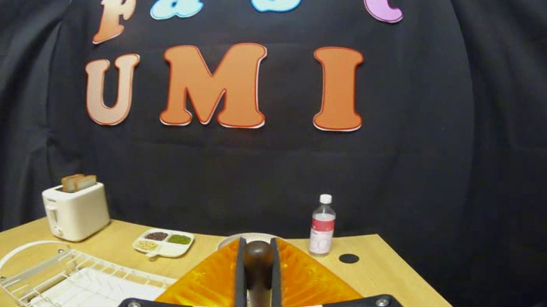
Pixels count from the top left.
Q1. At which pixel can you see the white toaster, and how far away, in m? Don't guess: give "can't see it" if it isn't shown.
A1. [76, 210], 0.510 m

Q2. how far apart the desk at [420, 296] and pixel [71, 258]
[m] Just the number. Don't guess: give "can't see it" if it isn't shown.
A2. 0.711

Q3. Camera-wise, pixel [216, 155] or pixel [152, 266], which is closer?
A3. pixel [152, 266]

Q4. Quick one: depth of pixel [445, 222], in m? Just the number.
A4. 0.727

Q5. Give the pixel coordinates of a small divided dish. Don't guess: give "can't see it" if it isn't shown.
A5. [164, 242]

